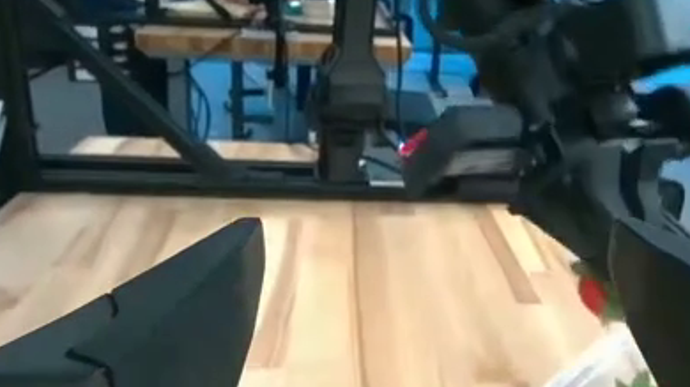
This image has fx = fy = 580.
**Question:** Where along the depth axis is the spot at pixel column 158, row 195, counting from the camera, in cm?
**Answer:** 68.7 centimetres

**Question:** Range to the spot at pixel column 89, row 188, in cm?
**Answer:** 68.3 centimetres

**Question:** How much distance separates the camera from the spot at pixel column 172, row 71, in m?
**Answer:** 1.729 metres

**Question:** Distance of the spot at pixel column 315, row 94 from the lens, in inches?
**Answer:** 25.7 inches

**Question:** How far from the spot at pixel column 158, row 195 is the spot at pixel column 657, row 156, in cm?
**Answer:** 55.9 centimetres

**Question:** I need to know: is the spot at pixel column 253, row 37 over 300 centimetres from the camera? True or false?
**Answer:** False

